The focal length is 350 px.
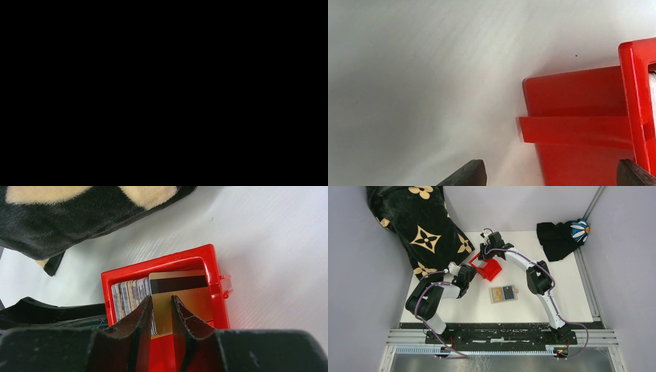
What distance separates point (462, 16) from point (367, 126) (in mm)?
67

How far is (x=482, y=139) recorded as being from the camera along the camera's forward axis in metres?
0.178

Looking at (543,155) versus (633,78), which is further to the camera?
(543,155)

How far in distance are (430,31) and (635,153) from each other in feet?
0.343

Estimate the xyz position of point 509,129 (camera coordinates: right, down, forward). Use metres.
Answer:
(0.010, 0.019, 0.187)

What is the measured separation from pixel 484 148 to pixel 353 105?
63 millimetres

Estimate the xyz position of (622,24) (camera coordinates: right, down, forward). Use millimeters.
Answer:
(96, -51, 250)

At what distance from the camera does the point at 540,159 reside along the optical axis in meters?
0.195

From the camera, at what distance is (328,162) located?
0.141 m

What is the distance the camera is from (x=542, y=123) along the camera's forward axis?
0.568 feet

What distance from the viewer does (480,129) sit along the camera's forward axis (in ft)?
0.583

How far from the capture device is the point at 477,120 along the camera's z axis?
177 mm

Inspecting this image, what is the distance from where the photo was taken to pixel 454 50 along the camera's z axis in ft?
0.568

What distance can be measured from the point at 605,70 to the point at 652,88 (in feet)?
0.069

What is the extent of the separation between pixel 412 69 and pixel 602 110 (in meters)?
0.085

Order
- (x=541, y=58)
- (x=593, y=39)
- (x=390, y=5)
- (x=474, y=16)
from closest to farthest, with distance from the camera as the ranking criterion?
(x=390, y=5)
(x=474, y=16)
(x=541, y=58)
(x=593, y=39)

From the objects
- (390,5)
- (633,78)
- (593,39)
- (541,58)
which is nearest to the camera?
(633,78)

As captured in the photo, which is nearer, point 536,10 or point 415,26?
point 415,26

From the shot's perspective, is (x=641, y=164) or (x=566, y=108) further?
(x=566, y=108)

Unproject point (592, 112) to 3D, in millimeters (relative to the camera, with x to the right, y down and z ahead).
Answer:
(45, 9, 151)

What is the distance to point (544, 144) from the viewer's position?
188 mm

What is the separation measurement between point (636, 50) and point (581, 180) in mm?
75

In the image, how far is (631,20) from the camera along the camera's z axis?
0.256 m
